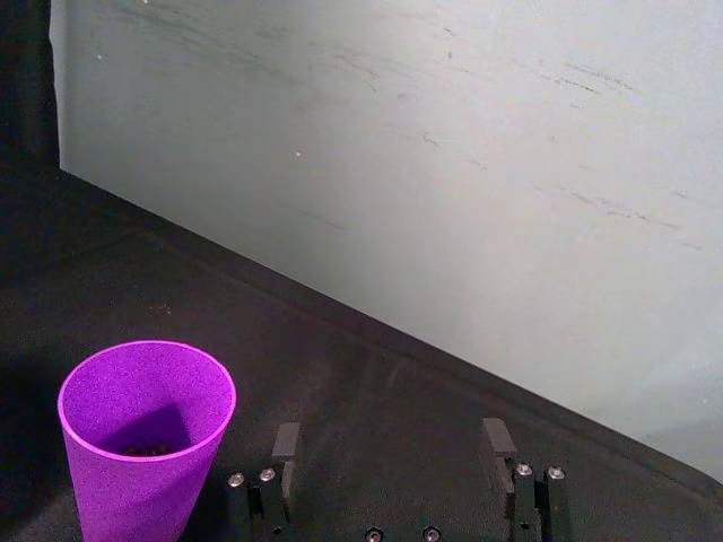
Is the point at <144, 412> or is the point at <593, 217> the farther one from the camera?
point at <593, 217>
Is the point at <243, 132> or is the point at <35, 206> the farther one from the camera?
point at <243, 132>
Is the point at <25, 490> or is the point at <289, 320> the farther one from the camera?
point at <289, 320>
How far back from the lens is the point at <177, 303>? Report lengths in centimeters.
38.3
